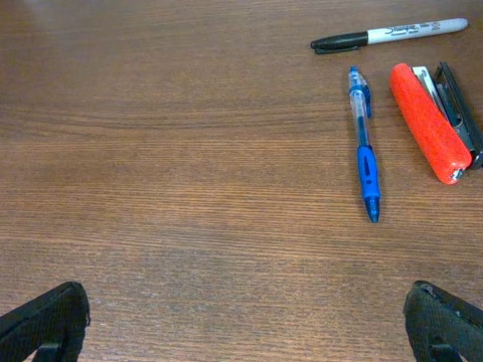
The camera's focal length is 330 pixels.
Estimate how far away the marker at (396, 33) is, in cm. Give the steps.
Actual size ≈ 13.5 cm
Endpoints: (313, 48), (467, 22)
Size in the image = √((467 - 313)² + (48 - 22)²) = 156 px
Distance = focal length × actual size / size in the image = 330 × 13.5 / 156 = 28.6 cm
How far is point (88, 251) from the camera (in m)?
0.230
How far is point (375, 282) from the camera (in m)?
0.191
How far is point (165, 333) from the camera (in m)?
0.193
